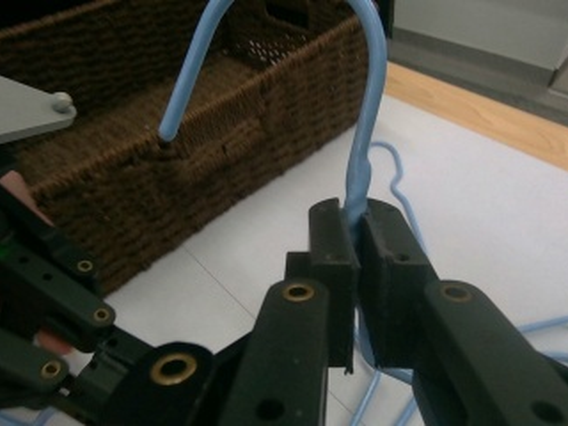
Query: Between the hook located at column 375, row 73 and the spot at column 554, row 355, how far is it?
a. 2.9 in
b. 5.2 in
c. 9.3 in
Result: c
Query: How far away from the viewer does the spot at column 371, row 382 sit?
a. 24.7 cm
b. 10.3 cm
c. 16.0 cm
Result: a
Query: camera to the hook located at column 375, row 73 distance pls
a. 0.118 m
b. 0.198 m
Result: a
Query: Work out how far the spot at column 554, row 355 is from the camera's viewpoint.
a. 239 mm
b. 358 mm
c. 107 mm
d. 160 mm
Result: a
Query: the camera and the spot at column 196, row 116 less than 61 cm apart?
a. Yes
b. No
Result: a
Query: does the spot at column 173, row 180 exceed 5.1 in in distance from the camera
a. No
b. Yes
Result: b
